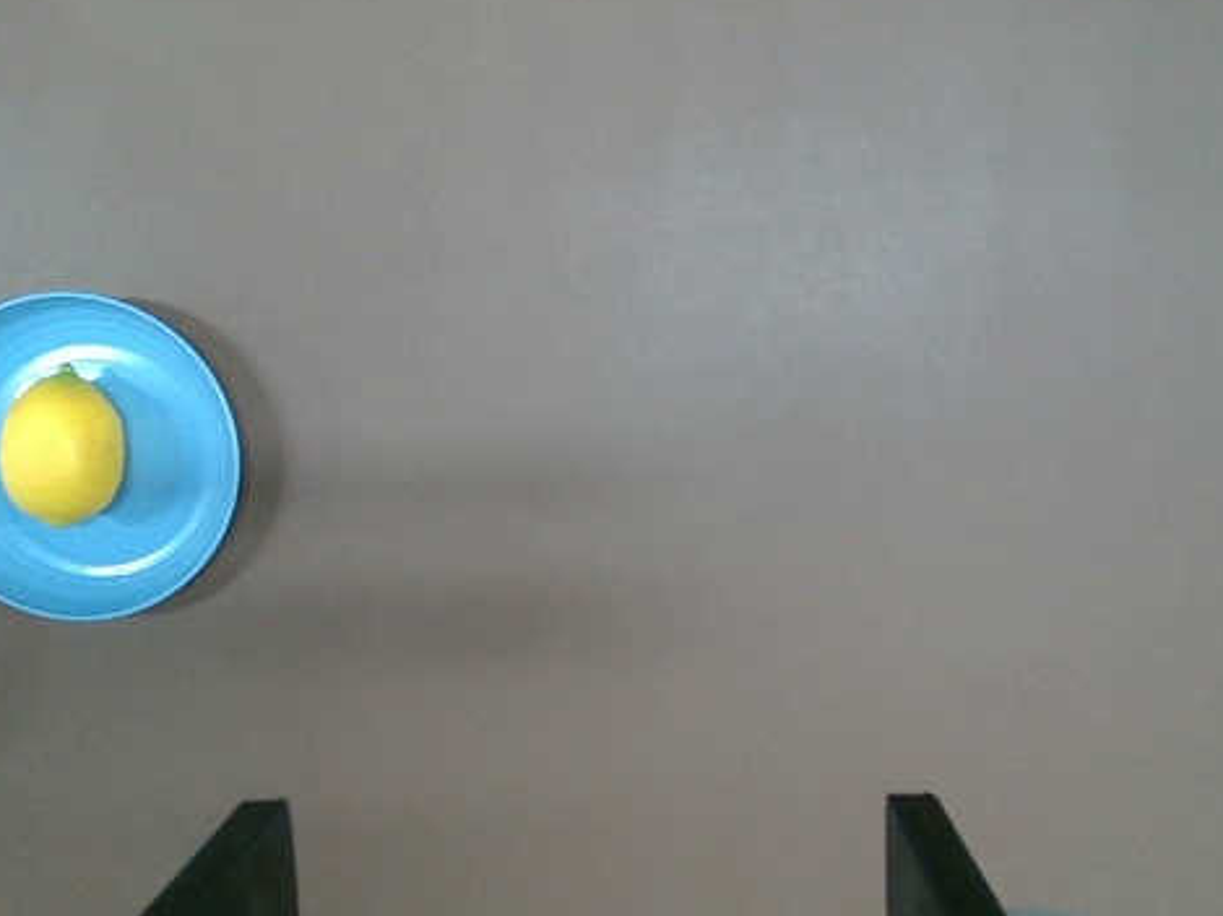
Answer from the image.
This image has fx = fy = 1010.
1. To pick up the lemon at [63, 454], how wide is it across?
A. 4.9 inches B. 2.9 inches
B
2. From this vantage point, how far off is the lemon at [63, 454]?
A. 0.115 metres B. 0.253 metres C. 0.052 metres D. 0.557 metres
D
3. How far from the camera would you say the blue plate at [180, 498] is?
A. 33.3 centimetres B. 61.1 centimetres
B
